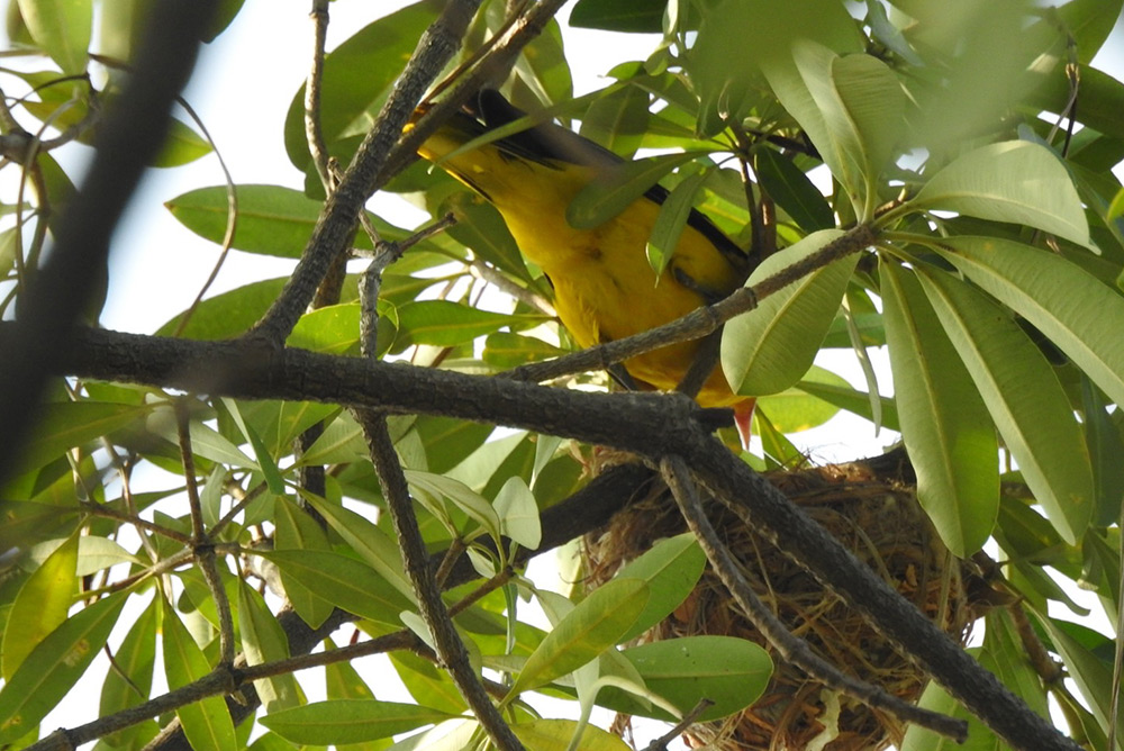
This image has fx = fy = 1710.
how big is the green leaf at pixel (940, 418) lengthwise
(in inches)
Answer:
5.4 inches
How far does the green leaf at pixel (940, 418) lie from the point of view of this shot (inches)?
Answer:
31.0 inches
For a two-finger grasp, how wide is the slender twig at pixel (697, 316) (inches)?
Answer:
0.4 inches
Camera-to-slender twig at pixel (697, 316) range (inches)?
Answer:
27.9 inches
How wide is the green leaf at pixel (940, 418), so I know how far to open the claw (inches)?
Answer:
1.5 inches
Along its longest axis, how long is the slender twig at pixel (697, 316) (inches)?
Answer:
6.4 inches
